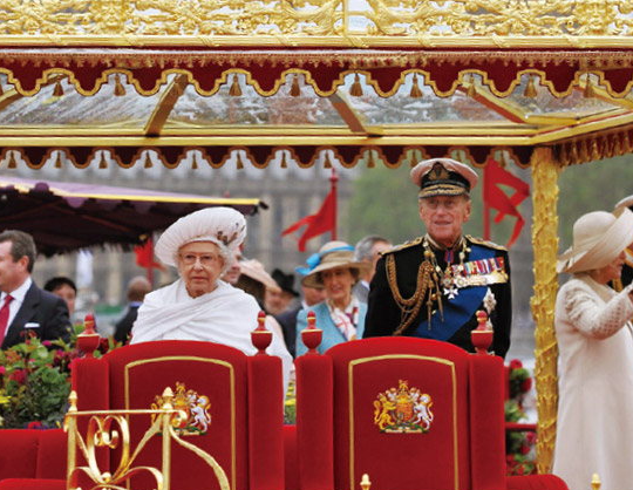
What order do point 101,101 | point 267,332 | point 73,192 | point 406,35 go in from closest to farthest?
point 267,332, point 406,35, point 101,101, point 73,192

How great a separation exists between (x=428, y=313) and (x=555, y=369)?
4080mm

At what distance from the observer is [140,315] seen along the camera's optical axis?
11895mm

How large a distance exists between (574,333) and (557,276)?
317 cm

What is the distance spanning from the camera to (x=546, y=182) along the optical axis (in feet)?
55.6

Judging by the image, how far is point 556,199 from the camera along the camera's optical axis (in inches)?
656

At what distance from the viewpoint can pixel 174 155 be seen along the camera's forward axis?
17.3 metres

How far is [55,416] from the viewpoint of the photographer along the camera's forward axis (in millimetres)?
12954

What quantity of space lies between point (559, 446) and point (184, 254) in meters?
2.80

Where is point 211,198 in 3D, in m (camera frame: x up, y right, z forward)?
(0.46, -1.03, 25.22)

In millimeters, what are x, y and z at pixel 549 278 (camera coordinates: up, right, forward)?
(-216, 1508, 16584)

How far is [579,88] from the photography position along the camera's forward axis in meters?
13.5

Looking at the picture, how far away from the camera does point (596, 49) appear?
1199cm

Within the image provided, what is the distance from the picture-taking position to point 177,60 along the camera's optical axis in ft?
38.8

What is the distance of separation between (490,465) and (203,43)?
2.74m

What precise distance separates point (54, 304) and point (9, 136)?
1184 millimetres

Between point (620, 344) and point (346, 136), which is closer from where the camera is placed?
point (620, 344)

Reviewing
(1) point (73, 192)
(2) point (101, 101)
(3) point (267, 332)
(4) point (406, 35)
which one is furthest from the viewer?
(1) point (73, 192)

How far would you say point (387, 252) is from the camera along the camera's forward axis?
12.7 metres

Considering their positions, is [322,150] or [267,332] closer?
[267,332]

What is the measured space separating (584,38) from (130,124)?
17.8ft

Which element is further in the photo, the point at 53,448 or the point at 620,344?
the point at 620,344

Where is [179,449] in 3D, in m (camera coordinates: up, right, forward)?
(-0.82, -0.55, 10.25)
